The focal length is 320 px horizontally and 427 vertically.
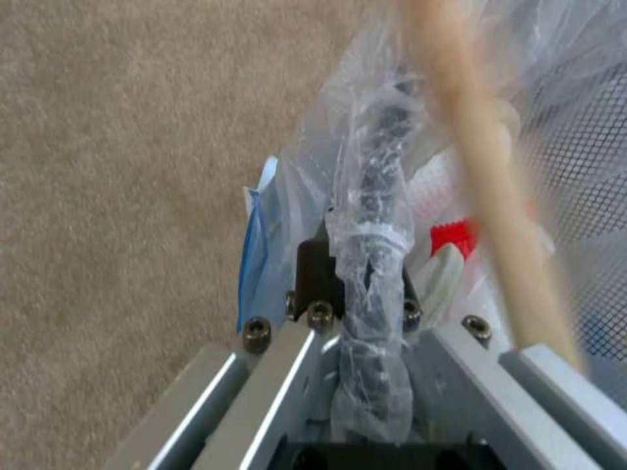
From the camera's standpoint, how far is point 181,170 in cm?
43.3

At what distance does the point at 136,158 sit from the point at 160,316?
15.9 cm

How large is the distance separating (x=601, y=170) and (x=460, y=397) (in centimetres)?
19.1

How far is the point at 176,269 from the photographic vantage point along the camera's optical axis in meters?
0.401

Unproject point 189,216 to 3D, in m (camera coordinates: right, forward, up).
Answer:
(-0.163, 0.422, 0.021)

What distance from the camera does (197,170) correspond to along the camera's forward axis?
44.3cm

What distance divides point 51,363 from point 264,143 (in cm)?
33.8

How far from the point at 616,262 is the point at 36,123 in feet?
1.834

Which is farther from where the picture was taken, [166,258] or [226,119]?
[226,119]

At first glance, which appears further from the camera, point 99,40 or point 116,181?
point 99,40

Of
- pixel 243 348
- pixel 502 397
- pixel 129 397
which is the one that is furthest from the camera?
pixel 129 397

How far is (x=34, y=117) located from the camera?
376 millimetres

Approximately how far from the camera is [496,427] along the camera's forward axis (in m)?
0.068

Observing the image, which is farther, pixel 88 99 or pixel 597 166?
pixel 88 99

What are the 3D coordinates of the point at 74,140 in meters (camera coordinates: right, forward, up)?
(-0.291, 0.387, 0.090)

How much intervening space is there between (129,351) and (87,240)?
10.8 centimetres

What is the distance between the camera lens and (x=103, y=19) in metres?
0.452

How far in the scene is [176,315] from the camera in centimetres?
38.5

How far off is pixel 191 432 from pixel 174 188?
395mm

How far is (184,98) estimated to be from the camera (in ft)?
1.538

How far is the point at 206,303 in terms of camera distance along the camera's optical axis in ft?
1.320

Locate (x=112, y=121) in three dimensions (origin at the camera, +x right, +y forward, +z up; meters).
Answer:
(-0.262, 0.413, 0.115)

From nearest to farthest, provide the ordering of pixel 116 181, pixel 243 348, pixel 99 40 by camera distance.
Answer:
1. pixel 243 348
2. pixel 116 181
3. pixel 99 40
